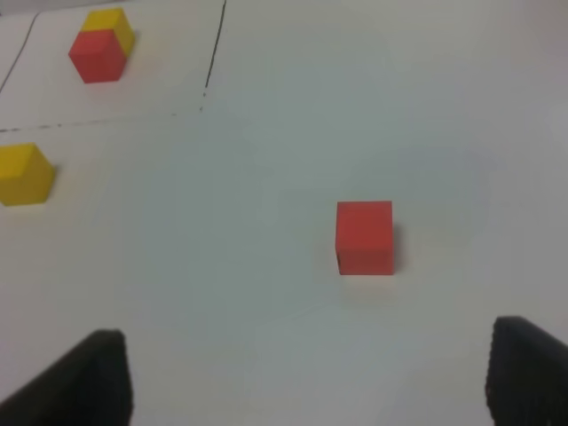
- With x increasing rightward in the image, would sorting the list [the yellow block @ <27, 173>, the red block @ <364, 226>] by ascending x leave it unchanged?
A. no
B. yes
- B
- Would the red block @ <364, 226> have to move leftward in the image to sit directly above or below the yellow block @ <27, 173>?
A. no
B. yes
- B
